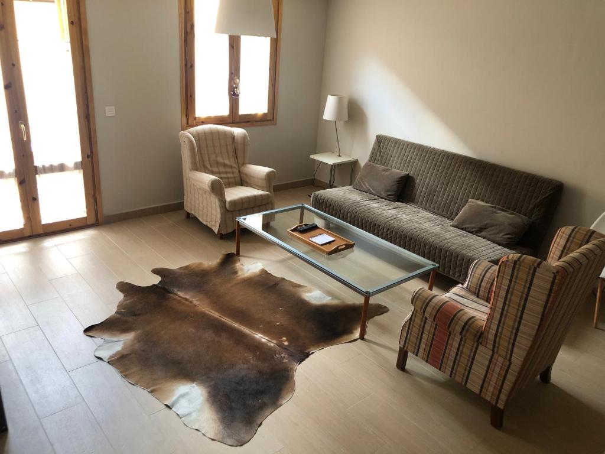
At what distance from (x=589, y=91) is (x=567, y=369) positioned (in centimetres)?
216

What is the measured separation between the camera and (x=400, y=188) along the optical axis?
16.2ft

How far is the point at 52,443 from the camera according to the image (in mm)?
2346

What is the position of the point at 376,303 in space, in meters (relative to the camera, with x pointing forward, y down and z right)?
(3.76, 0.59, 0.57)

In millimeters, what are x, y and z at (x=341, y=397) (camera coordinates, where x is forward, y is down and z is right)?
(2775, 964, 219)

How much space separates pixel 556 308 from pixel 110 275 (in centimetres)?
314

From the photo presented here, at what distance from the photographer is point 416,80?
504 cm

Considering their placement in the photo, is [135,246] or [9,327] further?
[135,246]

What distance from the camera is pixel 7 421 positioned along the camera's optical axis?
8.04 feet

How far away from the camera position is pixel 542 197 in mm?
4055

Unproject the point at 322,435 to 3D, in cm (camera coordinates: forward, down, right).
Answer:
(250, 106, 10)

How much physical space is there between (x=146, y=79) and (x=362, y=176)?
2.35 m

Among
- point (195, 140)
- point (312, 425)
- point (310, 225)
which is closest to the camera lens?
point (312, 425)

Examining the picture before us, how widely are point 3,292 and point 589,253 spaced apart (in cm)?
374

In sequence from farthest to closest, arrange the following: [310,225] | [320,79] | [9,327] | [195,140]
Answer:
[320,79] → [195,140] → [310,225] → [9,327]

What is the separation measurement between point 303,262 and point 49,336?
208 centimetres

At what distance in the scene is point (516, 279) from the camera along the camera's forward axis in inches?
89.0

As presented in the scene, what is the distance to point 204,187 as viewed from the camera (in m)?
4.52

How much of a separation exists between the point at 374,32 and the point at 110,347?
13.7ft

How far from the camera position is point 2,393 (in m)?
2.63

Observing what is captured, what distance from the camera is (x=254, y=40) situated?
17.4 ft

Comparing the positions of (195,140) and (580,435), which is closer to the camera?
(580,435)

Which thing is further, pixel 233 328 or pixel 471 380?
pixel 233 328
